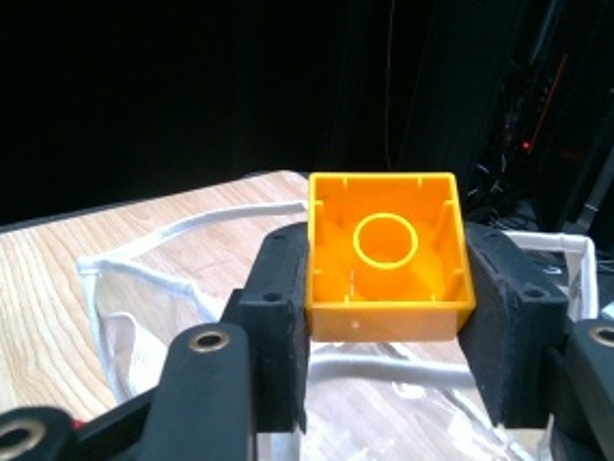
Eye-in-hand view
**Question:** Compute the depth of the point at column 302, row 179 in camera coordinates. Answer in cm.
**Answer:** 72.6 cm.

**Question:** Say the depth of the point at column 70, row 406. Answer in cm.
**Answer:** 36.6 cm.

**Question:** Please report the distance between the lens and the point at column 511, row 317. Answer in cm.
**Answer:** 7.1 cm.

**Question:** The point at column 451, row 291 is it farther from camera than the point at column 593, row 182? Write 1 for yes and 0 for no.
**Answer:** 0

